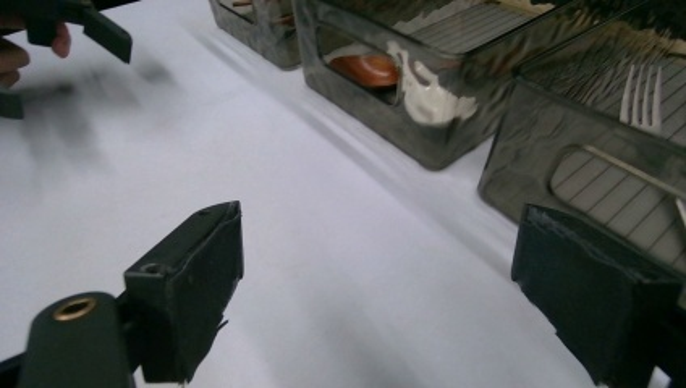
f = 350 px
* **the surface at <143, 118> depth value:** 0.283 m
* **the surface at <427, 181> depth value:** 0.213 m
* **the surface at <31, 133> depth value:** 0.279 m
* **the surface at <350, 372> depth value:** 0.146 m
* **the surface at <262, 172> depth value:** 0.230 m
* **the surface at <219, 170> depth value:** 0.234 m
